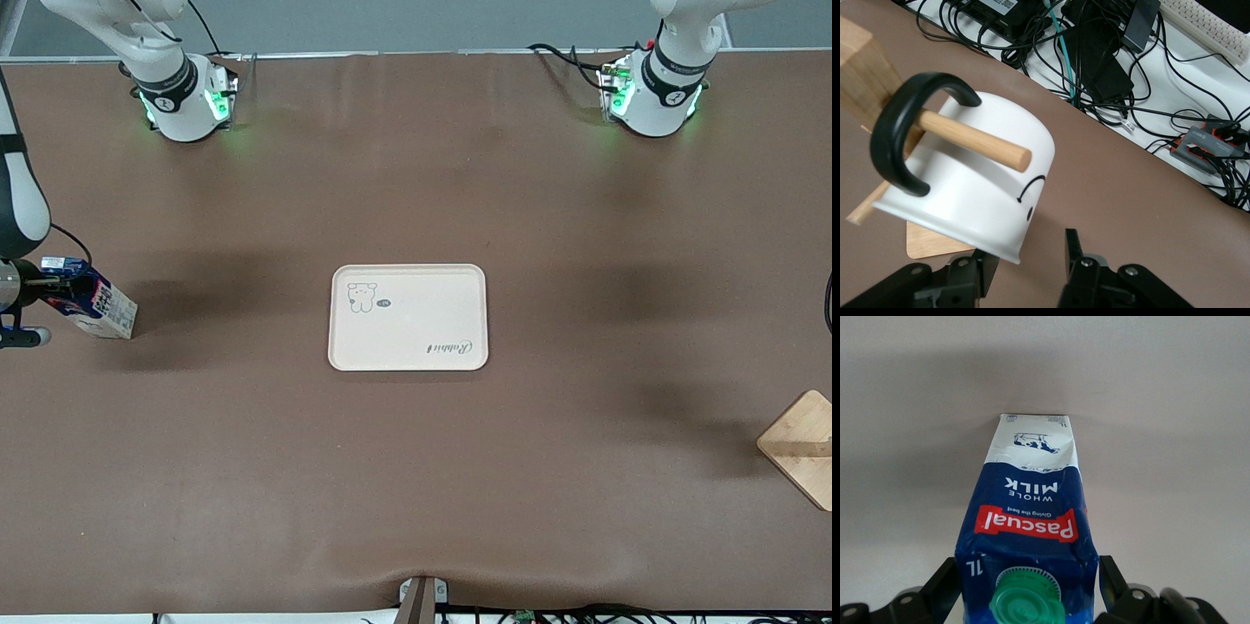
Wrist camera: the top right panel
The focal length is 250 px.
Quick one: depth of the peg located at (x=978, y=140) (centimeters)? 9.9 cm
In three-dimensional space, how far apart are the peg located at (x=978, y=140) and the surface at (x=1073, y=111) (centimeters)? 40.9 cm
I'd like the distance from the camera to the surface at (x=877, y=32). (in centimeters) 48.1 cm
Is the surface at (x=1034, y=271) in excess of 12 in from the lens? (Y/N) Y
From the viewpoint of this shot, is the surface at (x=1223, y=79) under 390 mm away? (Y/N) N
